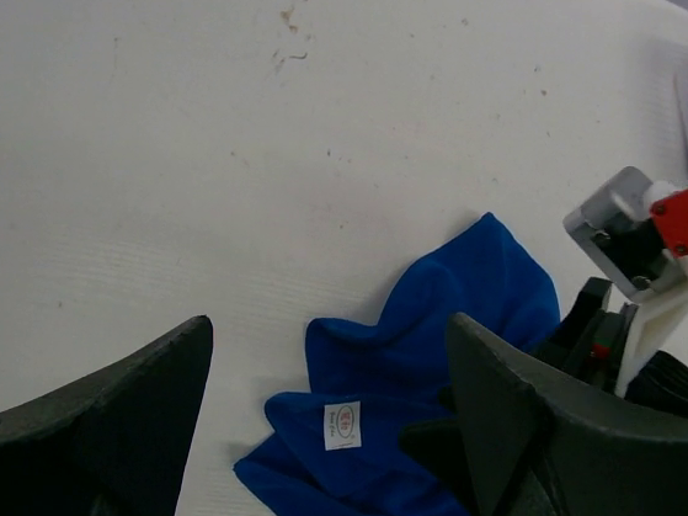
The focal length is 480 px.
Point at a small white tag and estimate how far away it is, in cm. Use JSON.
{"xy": [341, 418], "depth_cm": 32.0}
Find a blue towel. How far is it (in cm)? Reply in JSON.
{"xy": [366, 490], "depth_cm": 33.1}
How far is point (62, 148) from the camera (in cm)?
33.4
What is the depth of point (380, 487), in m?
0.333
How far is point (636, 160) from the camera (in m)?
0.511
